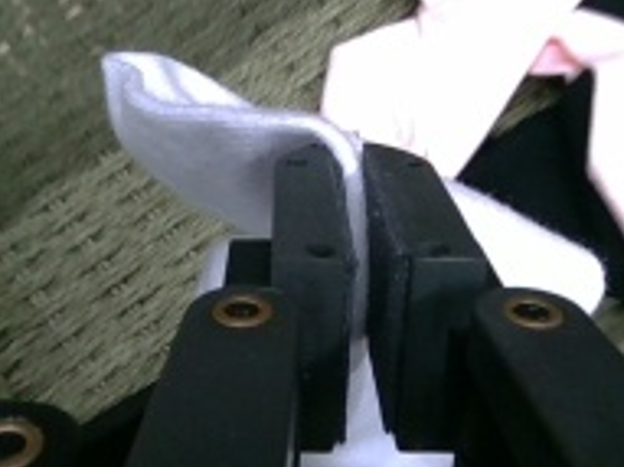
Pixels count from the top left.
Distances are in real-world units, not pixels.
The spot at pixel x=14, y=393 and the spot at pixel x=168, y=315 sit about 2.4 inches from each other.
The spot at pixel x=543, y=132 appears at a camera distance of 10.7 inches.
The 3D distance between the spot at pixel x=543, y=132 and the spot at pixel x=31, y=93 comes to 7.8 inches.
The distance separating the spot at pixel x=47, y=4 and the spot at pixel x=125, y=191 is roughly 2.8 inches.
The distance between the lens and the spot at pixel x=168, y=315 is 10.3 inches.
